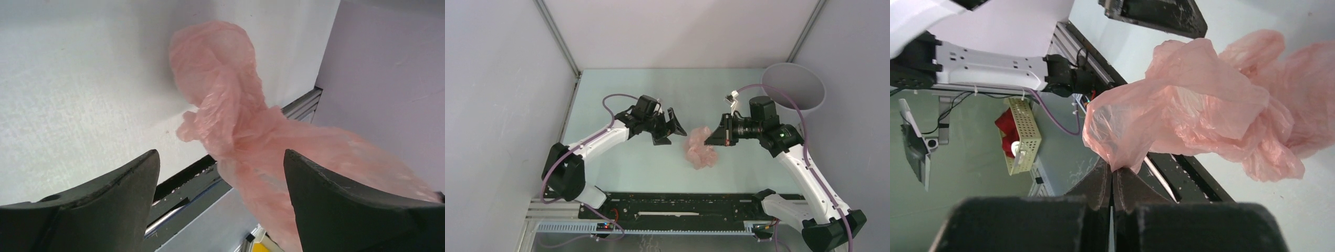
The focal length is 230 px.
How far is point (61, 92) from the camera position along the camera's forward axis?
7.49 inches

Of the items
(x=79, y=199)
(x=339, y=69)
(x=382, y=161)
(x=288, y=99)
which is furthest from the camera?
(x=339, y=69)

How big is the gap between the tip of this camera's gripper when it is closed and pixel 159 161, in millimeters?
41

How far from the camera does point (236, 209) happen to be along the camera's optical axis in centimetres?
62.6

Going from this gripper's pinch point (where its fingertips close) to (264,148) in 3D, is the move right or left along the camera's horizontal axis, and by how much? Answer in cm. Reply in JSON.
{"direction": "right", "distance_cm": 3.8}

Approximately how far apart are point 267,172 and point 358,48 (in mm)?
592

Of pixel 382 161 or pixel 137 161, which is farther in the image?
pixel 382 161

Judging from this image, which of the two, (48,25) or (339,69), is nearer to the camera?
(48,25)

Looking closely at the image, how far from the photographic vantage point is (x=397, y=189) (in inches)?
6.15

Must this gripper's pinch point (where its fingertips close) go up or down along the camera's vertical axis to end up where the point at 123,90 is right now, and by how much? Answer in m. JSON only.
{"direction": "up", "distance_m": 0.055}

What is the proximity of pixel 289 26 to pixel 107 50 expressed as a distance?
12.95 inches

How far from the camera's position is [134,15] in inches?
8.12

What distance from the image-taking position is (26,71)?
168 millimetres

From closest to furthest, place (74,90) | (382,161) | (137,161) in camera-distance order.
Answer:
(137,161) < (382,161) < (74,90)

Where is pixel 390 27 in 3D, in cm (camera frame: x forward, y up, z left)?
(54.9, 24.4, -41.0)

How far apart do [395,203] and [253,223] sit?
0.840 meters

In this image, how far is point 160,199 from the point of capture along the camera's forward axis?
358mm

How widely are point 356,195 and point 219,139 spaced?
138 millimetres

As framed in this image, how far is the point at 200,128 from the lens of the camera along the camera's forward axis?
0.204m

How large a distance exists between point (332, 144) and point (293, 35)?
324 mm

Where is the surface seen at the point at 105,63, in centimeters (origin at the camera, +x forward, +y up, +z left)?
(20.7, 5.8, 10.9)

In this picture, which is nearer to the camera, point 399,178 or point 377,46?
point 399,178

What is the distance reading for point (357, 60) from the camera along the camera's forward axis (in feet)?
2.053

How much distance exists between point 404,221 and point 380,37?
0.679 metres

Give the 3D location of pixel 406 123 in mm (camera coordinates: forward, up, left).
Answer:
(607, 9, -497)

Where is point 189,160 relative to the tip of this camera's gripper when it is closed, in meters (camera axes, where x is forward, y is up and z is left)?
(0.221, -0.037, 0.054)

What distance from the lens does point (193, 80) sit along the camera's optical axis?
218 mm
